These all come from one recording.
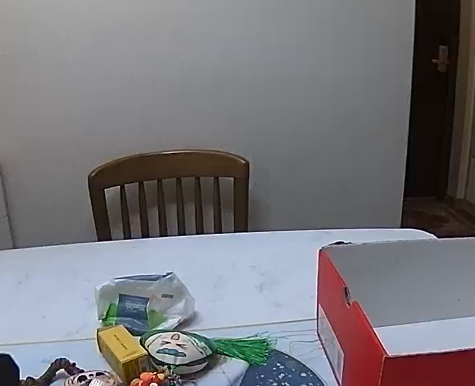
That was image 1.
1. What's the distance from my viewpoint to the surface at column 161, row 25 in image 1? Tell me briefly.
138 centimeters, roughly.
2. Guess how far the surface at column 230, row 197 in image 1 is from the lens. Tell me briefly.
Somewhere near 146 centimeters.
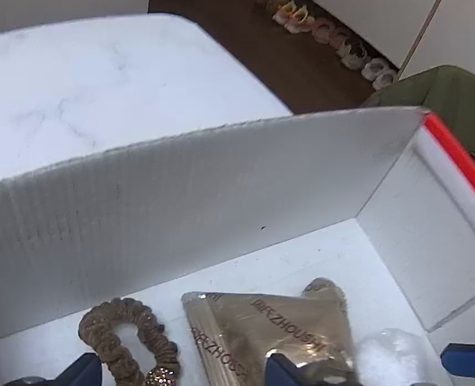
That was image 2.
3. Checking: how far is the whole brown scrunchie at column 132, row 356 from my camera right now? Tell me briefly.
Roughly 20 centimeters from the viewpoint.
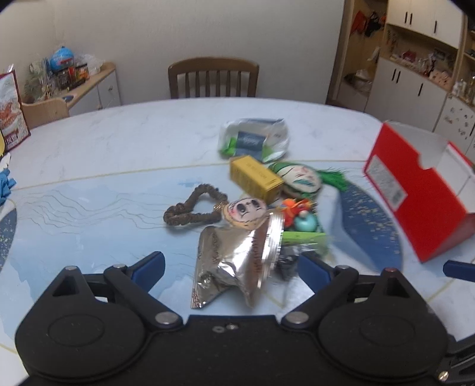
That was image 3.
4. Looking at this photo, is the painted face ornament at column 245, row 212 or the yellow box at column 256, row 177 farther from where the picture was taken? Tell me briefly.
Farther: the yellow box
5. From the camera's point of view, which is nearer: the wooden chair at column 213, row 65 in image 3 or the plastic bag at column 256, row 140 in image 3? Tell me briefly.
That would be the plastic bag.
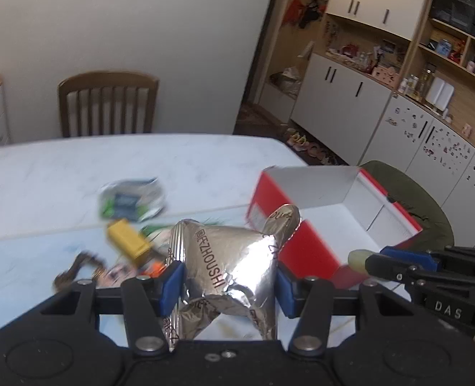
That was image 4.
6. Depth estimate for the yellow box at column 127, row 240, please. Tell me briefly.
The camera is 35 centimeters from the yellow box at column 127, row 240.
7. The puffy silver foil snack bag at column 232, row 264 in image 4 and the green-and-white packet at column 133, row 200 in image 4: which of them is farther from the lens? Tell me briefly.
It would be the green-and-white packet.
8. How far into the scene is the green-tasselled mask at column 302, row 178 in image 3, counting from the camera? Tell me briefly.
27 centimeters from the camera.
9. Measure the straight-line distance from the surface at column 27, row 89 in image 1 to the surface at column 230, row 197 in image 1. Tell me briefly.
Straight line: 70 centimeters.
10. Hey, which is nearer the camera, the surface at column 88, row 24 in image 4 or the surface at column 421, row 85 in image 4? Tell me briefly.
The surface at column 88, row 24 in image 4, it seems.
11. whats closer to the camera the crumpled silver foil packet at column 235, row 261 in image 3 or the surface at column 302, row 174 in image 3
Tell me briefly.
The crumpled silver foil packet at column 235, row 261 in image 3 is nearer the lens.
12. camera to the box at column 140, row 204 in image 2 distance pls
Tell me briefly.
17 centimeters or so.
